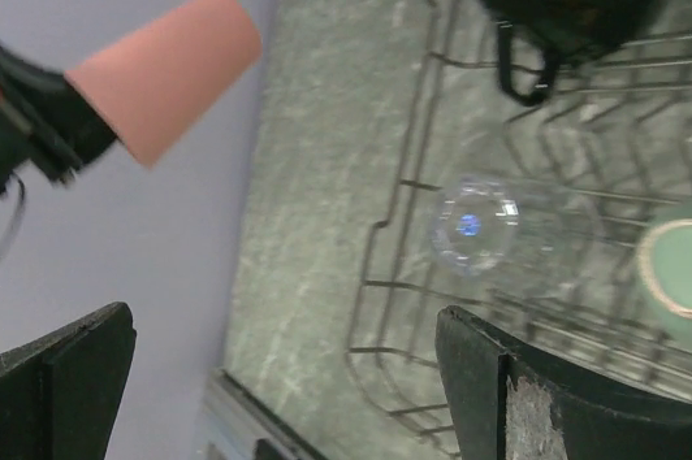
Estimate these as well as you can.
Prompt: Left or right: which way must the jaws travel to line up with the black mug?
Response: The black mug lies to the gripper's right.

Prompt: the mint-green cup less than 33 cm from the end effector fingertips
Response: Yes.

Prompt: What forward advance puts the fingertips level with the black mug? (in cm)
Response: Ignoring sideways offset, the black mug is ahead of the fingertips along the tool axis by 22.6 cm.

